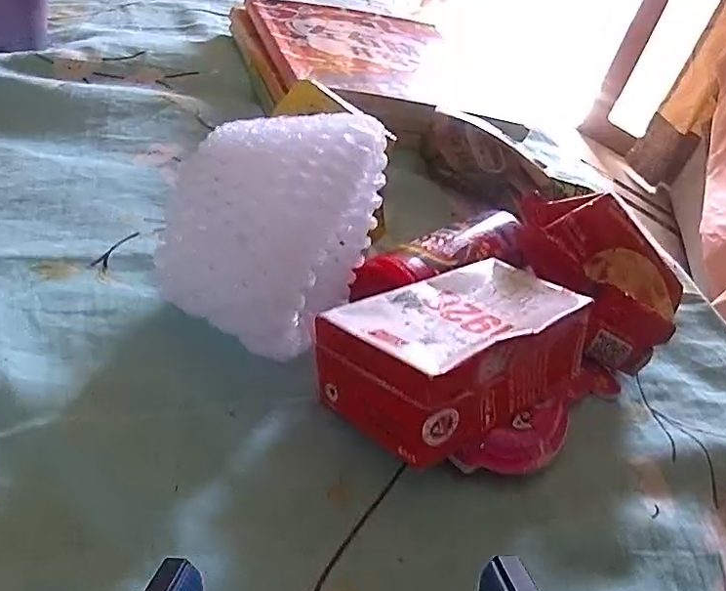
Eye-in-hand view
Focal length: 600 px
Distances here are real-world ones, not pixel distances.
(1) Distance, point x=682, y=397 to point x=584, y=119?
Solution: About 2.226 m.
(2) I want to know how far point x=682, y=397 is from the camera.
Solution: I'd estimate 0.250 m.
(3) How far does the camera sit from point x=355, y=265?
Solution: I'd say 0.201 m.
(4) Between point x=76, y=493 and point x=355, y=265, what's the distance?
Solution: Around 0.113 m, point to point.
